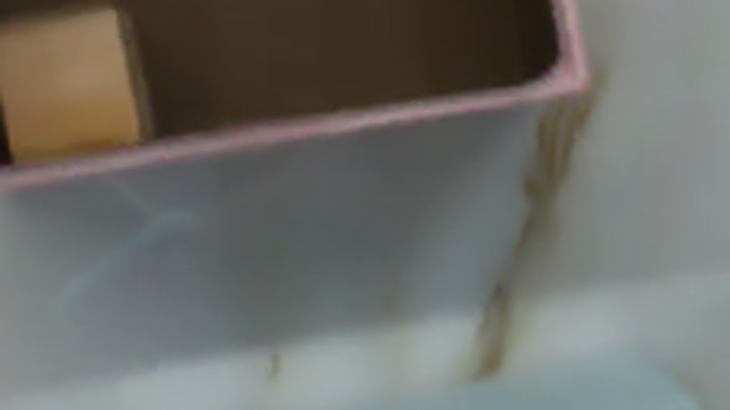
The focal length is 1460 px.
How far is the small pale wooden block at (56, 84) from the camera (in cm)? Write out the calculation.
Real size ≈ 3.2 cm
Opposite edges: (0, 94), (137, 71)
Size in the image = sqrt((137 - 0)^2 + (94 - 71)^2) = 139 px
Depth = focal length * real size / size in the image = 1460 * 3.2 / 139 = 33.6 cm
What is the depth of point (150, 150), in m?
0.30
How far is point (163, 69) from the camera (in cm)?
36.7
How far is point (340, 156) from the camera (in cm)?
37.1
